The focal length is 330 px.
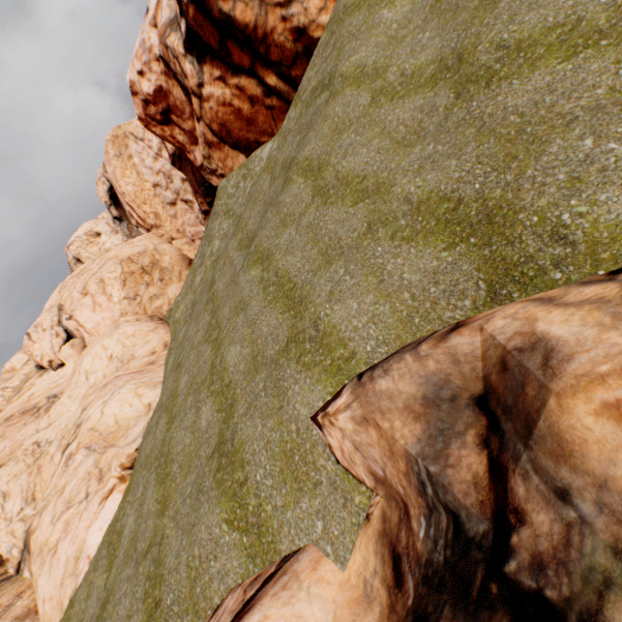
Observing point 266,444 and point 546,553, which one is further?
point 266,444

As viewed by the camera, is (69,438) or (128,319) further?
(128,319)

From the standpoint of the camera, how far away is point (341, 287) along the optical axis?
684cm

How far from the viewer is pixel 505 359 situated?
10.5 feet

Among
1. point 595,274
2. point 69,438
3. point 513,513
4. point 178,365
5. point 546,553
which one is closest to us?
point 546,553

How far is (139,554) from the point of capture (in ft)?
27.5

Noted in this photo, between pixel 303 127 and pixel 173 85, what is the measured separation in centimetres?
1903

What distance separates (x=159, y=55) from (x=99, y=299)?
2204 cm

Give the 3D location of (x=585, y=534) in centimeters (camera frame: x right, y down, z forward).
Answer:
(177, 144, 217)

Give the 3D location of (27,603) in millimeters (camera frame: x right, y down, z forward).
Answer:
(-10924, 11267, 12930)

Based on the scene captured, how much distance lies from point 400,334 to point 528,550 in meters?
3.29

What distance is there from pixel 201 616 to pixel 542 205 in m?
8.33

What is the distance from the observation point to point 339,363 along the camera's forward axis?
5.91 metres

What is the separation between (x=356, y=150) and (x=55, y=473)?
19.5 m

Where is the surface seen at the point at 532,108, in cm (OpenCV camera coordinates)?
(332, -304, 491)

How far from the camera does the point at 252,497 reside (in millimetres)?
5901

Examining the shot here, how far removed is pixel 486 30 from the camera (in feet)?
21.4

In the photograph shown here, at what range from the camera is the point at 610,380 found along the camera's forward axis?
219cm

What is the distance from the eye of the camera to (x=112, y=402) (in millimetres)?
17441

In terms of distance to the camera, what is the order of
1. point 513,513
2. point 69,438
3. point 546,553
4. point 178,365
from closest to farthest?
point 546,553, point 513,513, point 178,365, point 69,438

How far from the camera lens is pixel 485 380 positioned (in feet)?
11.4

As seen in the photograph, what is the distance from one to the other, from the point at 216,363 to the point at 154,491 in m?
3.87
